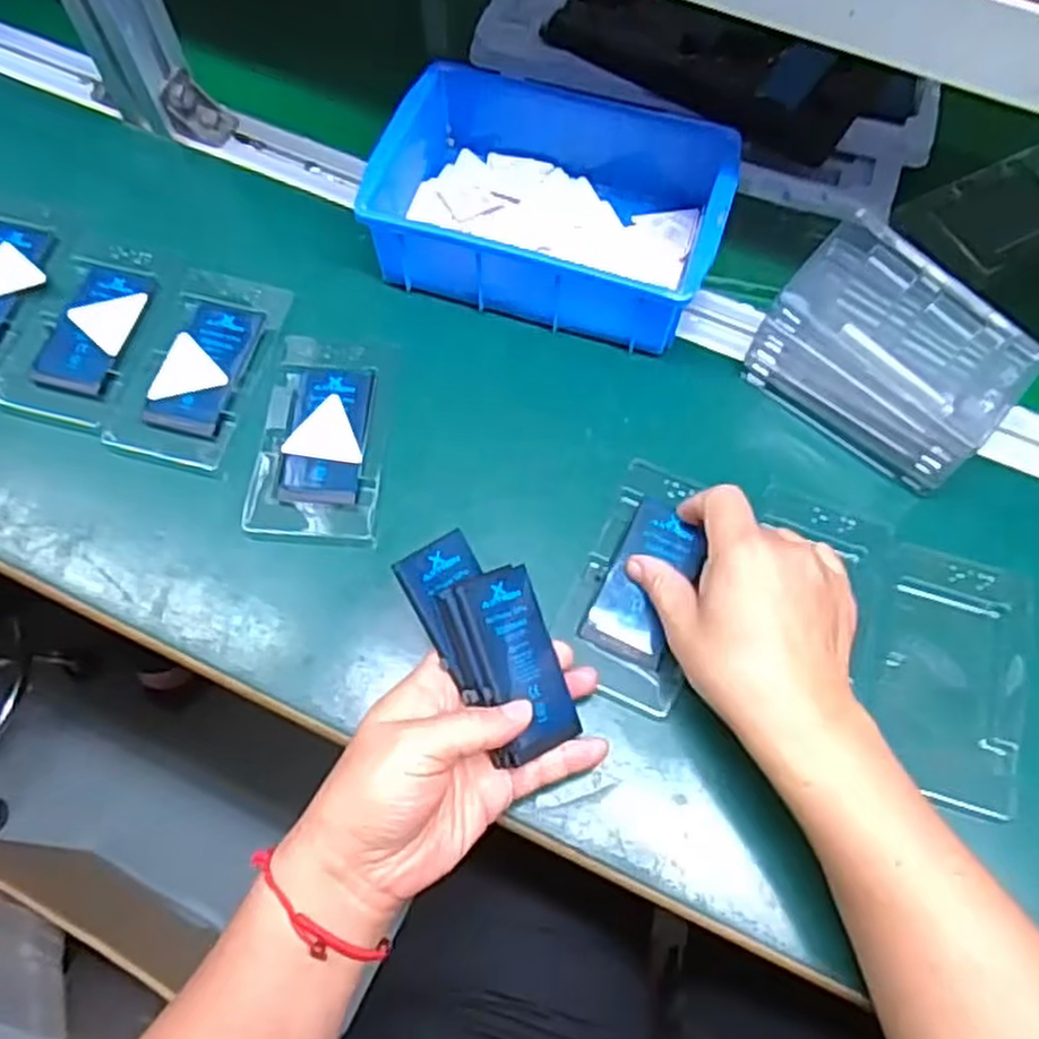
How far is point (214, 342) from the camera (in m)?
0.493
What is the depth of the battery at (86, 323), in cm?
50.1
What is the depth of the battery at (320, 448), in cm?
47.6
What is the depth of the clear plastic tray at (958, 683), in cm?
43.0
